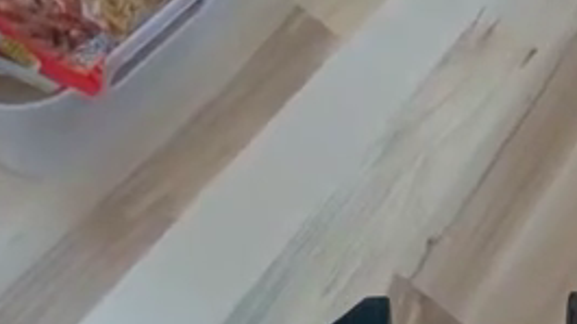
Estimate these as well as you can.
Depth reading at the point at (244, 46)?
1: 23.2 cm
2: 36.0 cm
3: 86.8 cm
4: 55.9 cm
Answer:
2
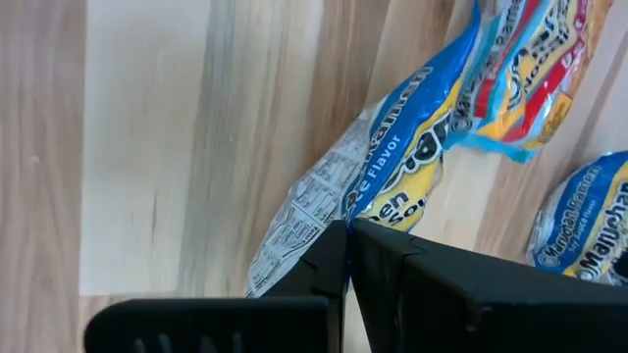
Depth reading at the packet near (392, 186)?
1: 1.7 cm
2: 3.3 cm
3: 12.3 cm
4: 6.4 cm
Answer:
3
